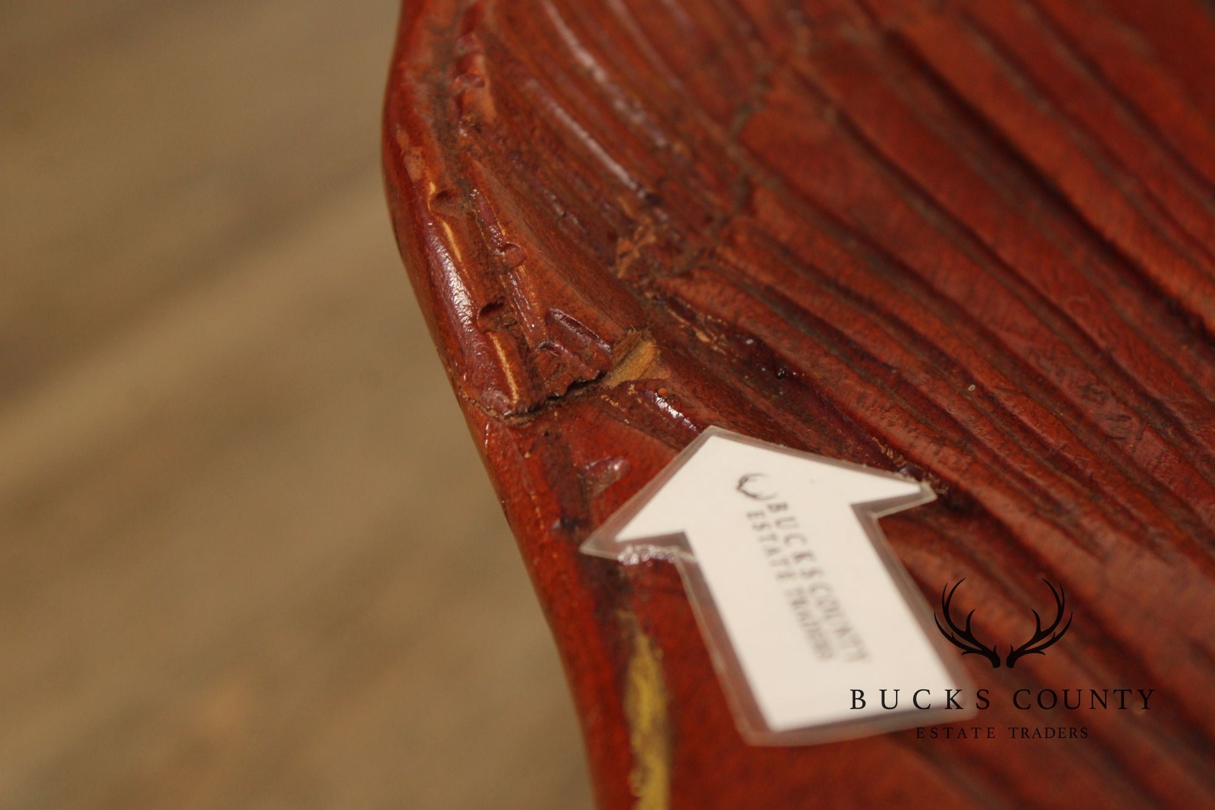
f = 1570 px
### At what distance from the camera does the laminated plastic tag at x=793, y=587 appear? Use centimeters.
roughly 19.6 cm

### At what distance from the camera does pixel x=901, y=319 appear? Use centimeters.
roughly 24.3 cm

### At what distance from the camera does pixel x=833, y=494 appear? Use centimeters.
roughly 20.8 cm

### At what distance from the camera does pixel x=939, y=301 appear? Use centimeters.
roughly 24.7 cm

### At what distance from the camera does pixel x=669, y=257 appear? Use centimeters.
roughly 25.2 cm

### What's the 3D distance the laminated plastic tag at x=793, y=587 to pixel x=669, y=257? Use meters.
roughly 0.074 m

